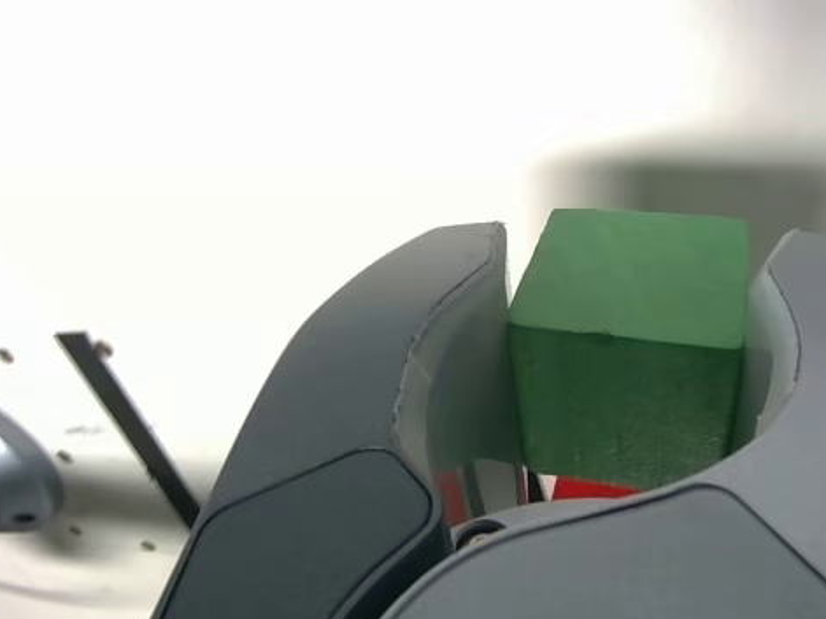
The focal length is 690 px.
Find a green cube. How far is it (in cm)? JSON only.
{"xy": [633, 342], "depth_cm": 10.5}
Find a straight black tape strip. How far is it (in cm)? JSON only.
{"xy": [125, 418], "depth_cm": 32.4}
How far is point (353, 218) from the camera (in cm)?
22.9
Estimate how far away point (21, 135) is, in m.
0.247
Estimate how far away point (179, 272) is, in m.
0.263
